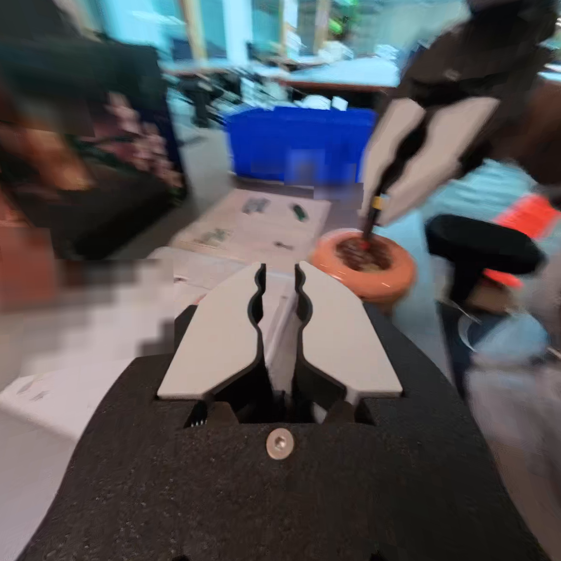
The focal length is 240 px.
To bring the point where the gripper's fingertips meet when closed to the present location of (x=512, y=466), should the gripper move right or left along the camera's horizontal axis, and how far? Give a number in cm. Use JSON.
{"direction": "right", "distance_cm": 19.3}

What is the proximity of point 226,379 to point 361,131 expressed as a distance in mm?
415

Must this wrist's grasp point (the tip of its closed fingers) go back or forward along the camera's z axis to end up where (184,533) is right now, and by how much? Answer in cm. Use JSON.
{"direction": "back", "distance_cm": 10.5}

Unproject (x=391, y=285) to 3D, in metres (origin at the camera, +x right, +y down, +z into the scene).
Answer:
(0.075, 0.003, 0.160)

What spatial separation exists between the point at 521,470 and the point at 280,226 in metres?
0.341

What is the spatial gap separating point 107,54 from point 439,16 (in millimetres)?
6442

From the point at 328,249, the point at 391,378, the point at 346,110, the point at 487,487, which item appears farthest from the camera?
the point at 346,110

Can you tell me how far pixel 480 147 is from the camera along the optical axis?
143 mm

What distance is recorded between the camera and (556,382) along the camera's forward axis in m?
0.179

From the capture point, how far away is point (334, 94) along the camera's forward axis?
1.528 meters

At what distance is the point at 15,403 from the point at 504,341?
1.450 ft

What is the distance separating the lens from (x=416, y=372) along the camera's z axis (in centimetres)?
6.8

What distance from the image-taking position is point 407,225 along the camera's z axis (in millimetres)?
355

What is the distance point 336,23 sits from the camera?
4.830 meters

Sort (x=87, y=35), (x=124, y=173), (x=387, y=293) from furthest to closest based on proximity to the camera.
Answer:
(x=87, y=35) → (x=124, y=173) → (x=387, y=293)

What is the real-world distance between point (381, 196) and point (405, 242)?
7.08 inches

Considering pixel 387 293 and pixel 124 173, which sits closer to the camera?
pixel 387 293

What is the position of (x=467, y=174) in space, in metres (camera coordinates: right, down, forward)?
(0.128, -0.073, 0.161)

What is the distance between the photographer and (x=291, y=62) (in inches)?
164.28

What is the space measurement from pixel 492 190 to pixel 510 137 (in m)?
2.761

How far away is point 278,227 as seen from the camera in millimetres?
343

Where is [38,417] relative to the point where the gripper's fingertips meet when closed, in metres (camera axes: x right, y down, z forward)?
(-0.164, 0.102, 0.016)

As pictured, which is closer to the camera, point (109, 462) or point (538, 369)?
point (109, 462)

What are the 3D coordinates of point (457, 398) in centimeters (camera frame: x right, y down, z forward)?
(4.6, 3.1, 6.1)

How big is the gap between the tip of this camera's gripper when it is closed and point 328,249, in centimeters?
5.8

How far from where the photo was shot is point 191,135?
0.716m

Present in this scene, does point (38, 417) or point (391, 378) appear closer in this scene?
point (391, 378)
